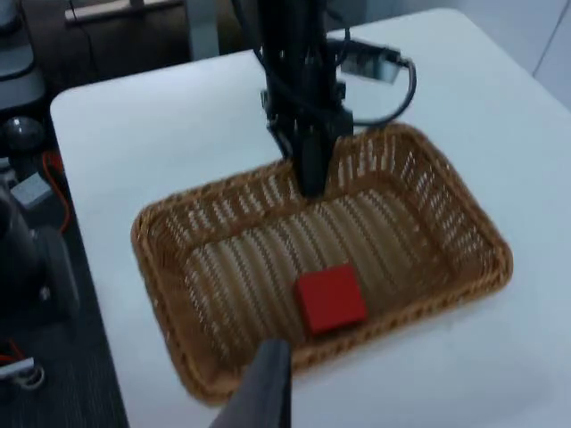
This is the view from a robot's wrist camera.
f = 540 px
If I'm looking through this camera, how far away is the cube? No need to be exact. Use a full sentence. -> Seen from the camera, the cube lies at a depth of 0.53 m.
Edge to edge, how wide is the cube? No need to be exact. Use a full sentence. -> Edge to edge, the cube spans 0.06 m.
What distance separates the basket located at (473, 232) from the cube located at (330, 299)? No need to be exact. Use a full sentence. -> The straight-line distance between the basket and the cube is 0.17 m.
